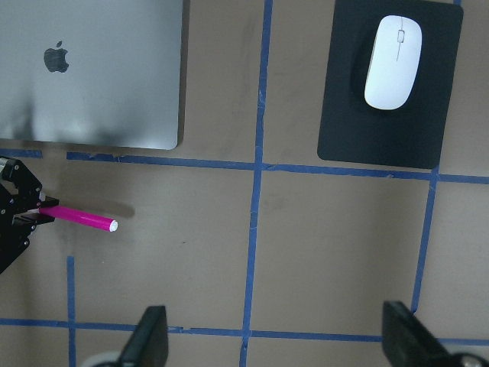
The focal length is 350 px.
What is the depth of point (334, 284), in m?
0.500
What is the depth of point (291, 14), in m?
0.439
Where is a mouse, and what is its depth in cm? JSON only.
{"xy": [396, 51], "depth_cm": 42.6}
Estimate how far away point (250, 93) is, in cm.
45.4
